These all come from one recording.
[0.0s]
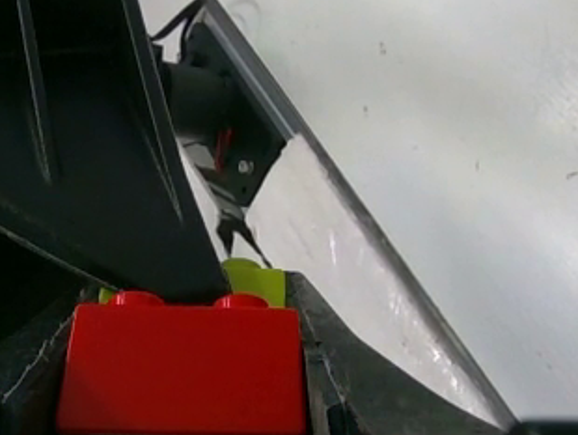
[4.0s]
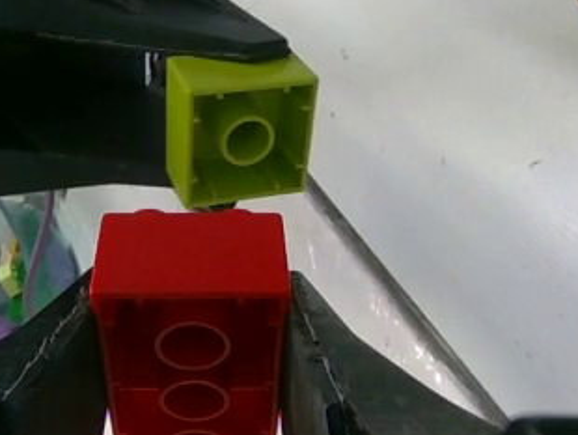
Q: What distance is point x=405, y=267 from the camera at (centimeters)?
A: 44.0
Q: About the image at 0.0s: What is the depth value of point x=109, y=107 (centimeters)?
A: 15.2
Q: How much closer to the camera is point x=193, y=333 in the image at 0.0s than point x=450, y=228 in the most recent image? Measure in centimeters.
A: 30.5
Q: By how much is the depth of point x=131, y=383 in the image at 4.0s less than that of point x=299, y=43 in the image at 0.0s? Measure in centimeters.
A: 42.9
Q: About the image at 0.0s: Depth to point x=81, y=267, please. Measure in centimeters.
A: 12.7
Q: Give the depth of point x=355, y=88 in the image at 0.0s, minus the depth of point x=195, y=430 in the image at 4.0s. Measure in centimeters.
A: 36.2
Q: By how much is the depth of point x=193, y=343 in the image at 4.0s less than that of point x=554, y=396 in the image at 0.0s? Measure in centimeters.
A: 23.8
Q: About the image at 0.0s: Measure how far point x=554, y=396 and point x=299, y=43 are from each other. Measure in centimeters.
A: 31.6
